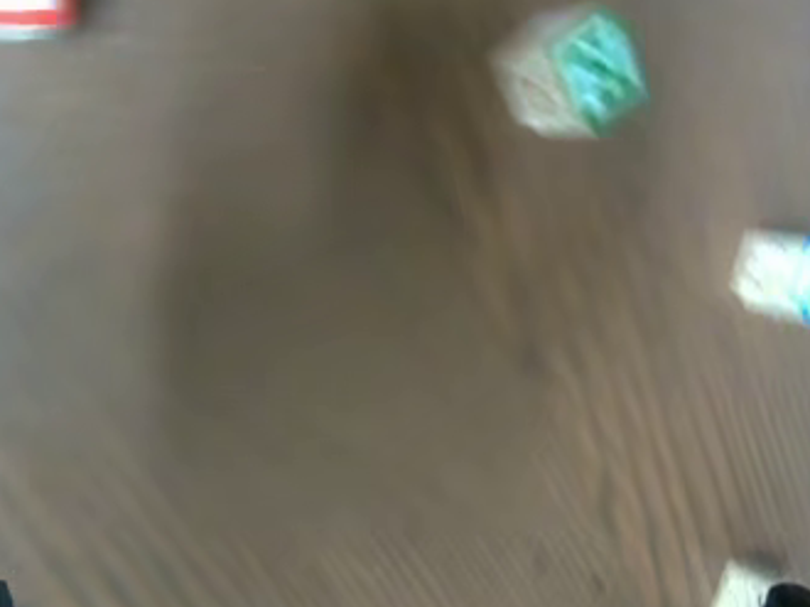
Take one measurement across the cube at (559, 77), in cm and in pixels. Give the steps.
Physical size ≈ 4.6 cm
Edge pixels: (503, 95), (637, 54)
Apparent size = √((637 − 503)² + (95 − 54)²) = 140 px
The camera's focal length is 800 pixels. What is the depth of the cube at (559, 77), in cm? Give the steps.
Distance = focal length × physical size ÷ apparent size = 800 × 4.6 ÷ 140 = 26.3 cm
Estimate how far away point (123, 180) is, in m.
0.23
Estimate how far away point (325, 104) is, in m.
0.25
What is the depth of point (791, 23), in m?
0.34
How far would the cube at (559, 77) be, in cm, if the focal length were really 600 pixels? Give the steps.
Distance = focal length × physical size ÷ apparent size = 600 × 4.6 ÷ 140 = 19.7 cm
